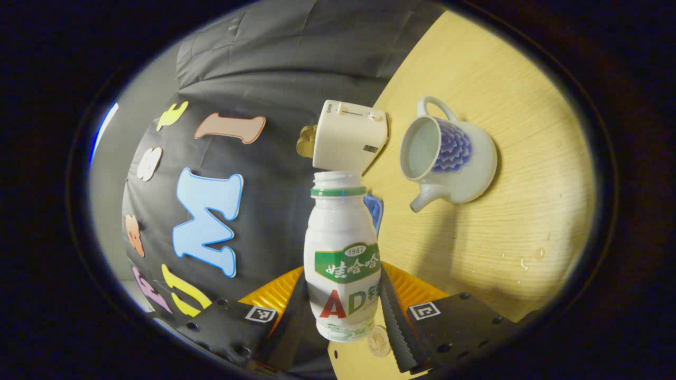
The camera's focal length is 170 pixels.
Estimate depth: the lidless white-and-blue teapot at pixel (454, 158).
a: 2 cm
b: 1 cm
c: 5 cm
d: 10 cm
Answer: d
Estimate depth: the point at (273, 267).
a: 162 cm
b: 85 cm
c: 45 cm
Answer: c
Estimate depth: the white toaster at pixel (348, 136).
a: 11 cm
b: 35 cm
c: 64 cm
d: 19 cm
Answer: b
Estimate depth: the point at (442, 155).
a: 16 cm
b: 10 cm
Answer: b
